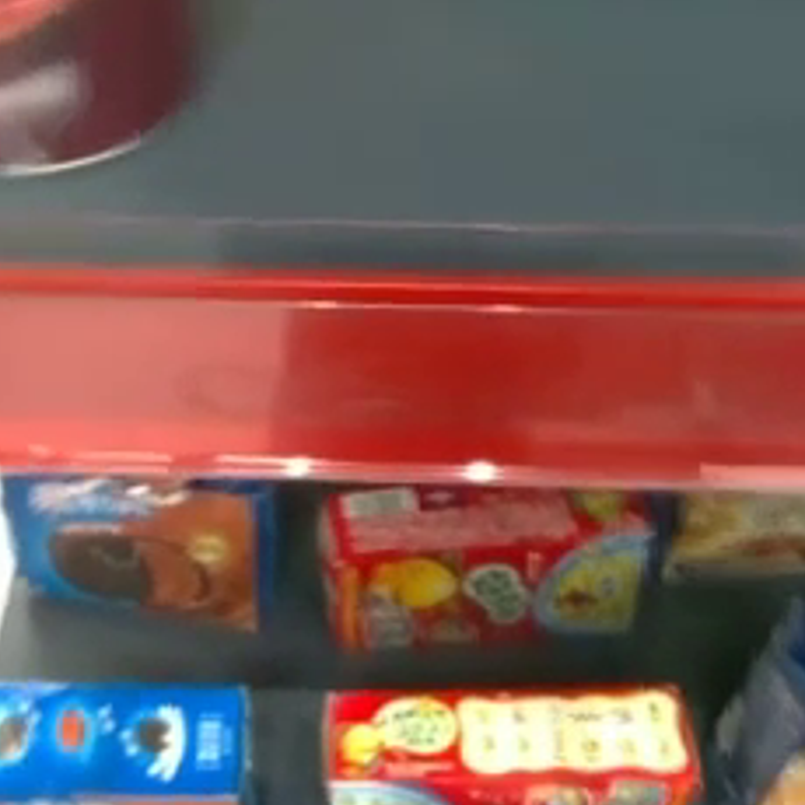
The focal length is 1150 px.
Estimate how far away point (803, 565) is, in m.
0.625
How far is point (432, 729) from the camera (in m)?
0.493
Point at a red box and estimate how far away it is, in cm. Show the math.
Position in the image: (467, 771)
Endpoints: (327, 775), (698, 770)
Apparent size = sqrt((698 - 327)^2 + (775 - 770)^2) = 371 px
Actual size: about 15.8 cm
Depth = focal length * actual size / apparent size = 1150 * 15.8 / 371 = 49.0 cm
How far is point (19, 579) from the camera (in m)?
0.630
